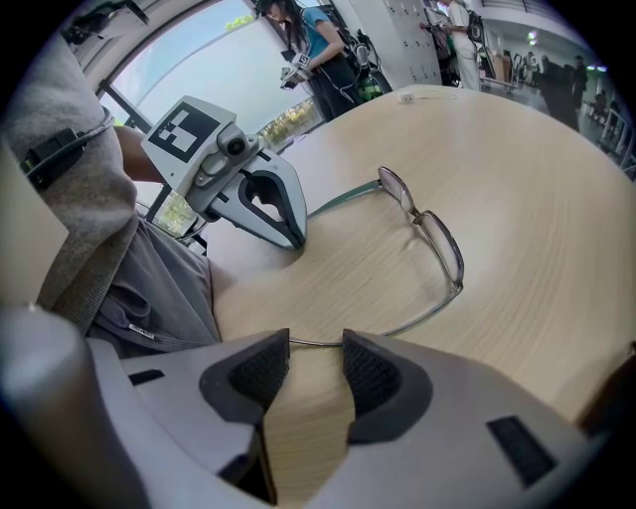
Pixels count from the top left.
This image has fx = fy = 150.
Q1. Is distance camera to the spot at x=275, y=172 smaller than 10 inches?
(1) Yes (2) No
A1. 1

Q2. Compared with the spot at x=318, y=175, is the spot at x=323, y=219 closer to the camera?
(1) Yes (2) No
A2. 1

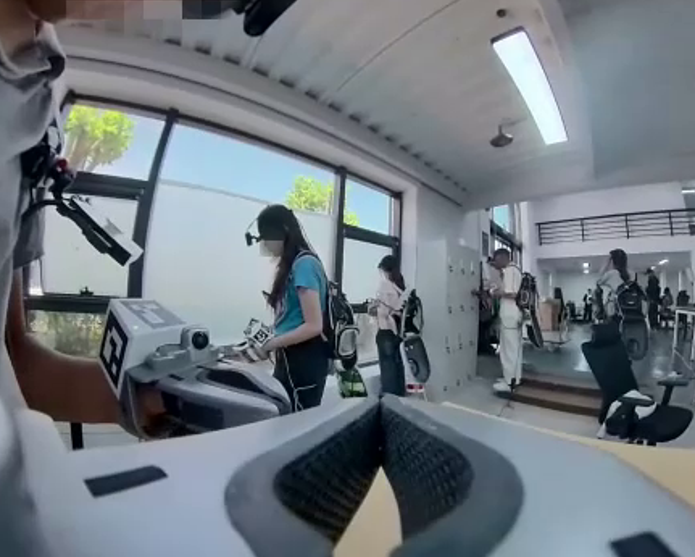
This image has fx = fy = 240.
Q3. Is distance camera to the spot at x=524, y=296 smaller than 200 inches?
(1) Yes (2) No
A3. 1

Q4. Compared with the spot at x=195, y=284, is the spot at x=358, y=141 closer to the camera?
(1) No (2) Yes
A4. 1

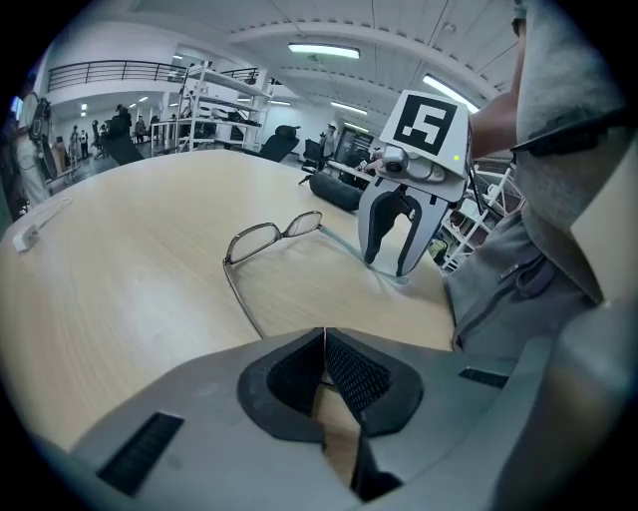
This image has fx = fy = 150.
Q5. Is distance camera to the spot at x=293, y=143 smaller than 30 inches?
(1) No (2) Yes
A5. 1

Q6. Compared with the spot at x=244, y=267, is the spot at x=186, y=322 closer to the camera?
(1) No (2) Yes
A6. 2

